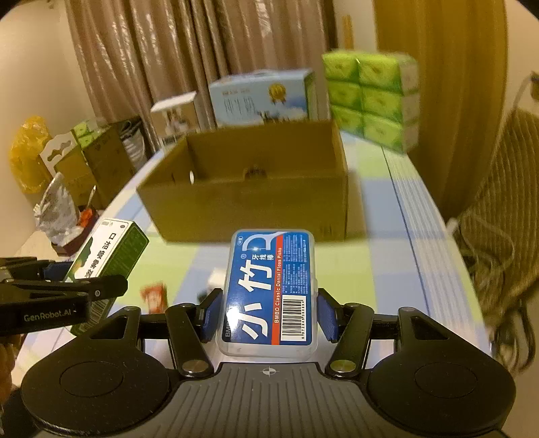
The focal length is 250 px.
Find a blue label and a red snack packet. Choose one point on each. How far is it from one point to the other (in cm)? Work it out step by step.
Blue label: at (271, 290), depth ~ 12.5 cm
Red snack packet: at (155, 296), depth ~ 34.6 cm
Gap across the image ~ 18.5 cm
Depth gap = 34.6 - 12.5 = 22.1 cm
Distance = sqrt(gap across the image**2 + depth gap**2) = sqrt(18.5**2 + 22.1**2) = 28.8 cm
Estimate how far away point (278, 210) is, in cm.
36.1
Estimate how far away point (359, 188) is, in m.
0.49
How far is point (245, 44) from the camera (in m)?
1.18
